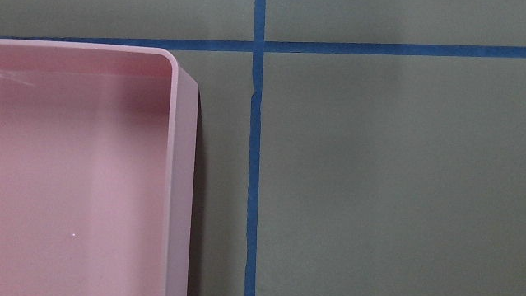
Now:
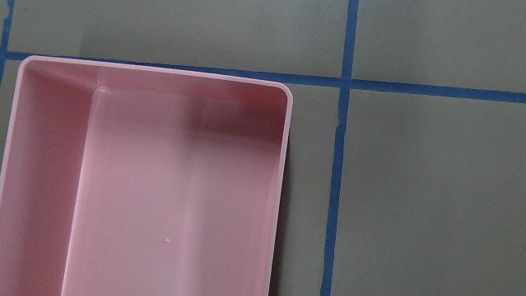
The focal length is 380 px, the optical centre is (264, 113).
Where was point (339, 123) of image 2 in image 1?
[254, 91]
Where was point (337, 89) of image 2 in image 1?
[250, 53]
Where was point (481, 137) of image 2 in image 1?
[405, 95]
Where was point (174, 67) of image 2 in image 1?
[64, 40]
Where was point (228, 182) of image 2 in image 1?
[136, 166]
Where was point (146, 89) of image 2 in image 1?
[31, 68]
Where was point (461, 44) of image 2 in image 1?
out of view
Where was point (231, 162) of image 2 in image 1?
[138, 143]
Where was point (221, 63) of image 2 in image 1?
[117, 32]
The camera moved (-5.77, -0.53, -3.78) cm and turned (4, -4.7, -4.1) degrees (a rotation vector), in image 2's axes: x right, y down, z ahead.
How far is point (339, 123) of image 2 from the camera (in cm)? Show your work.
Match in image 1: (254, 91)
Lens distortion: small
Corrected for the turn = (254, 91) rotated by (-4, 4.7, 4.1) degrees = (286, 118)
Parallax in x = 286 - 339 = -53 px
Pixels from centre = 286 - 264 = 22 px
Depth = (focal length × move right - pixels from centre × move ahead) / parallax = (380 × (-5.77) - 22 × (-3.78)) / (-53) = (-2192.6 - (-83.16)) / (-53) = -2109.44 / (-53) = 39.8 cm
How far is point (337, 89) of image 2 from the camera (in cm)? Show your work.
Match in image 1: (250, 53)
Lens distortion: small
Corrected for the turn = (250, 53) rotated by (-4, 4.7, 4.1) degrees = (285, 80)
Parallax in x = 285 - 337 = -52 px
Pixels from centre = 285 - 264 = 21 px
Depth = (focal length × move right - pixels from centre × move ahead) / parallax = (380 × (-5.77) - 21 × (-3.78)) / (-52) = (-2192.6 - (-79.38)) / (-52) = -2113.22 / (-52) = 40.6 cm
